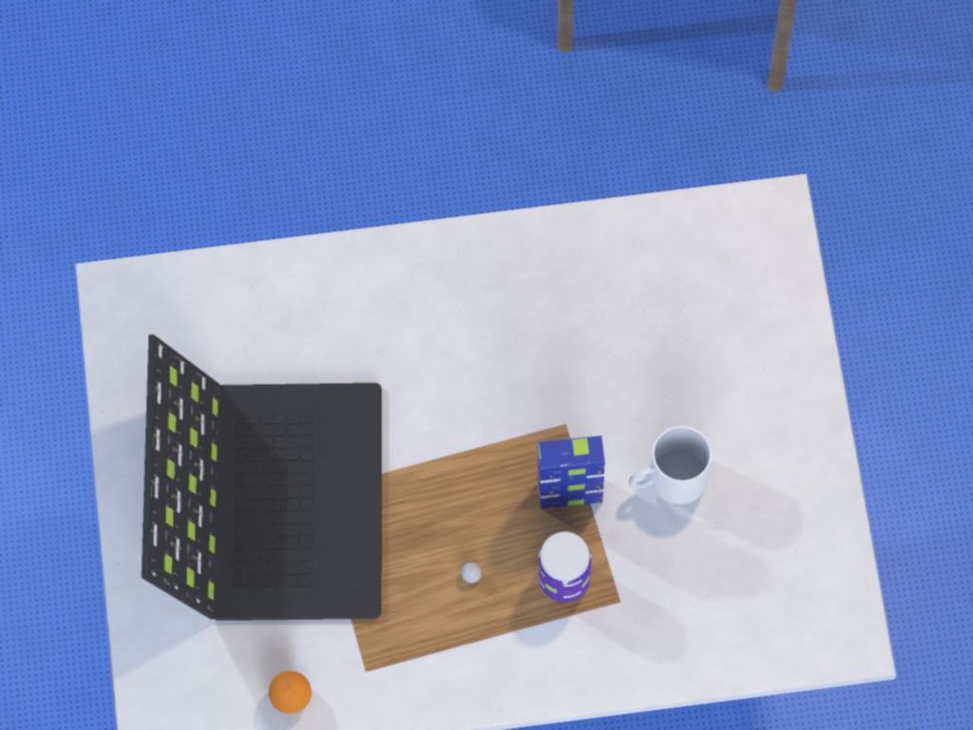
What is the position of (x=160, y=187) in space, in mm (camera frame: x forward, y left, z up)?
(5667, 572, 310)

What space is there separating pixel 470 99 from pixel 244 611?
4.736ft

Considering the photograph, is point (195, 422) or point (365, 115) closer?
point (195, 422)

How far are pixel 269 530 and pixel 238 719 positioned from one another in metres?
0.275

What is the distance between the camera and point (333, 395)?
4.686 m

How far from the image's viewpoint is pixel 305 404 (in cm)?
468.2

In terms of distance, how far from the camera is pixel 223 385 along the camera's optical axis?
15.402 ft

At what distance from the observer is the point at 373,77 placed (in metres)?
5.737

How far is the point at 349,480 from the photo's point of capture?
4.640 m

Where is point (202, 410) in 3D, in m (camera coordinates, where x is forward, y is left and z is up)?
(4.625, 0.406, -0.065)

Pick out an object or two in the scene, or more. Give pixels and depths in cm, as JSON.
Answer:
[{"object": "mug", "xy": [677, 466], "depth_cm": 464.9}, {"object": "laptop", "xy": [261, 494], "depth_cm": 463.3}]

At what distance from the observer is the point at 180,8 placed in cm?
579.2

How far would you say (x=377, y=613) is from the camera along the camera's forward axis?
14.987ft

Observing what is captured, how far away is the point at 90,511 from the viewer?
5456 mm

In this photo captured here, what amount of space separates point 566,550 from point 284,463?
0.447 m

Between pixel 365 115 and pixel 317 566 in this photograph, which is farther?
pixel 365 115

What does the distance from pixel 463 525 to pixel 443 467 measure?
9.2 centimetres
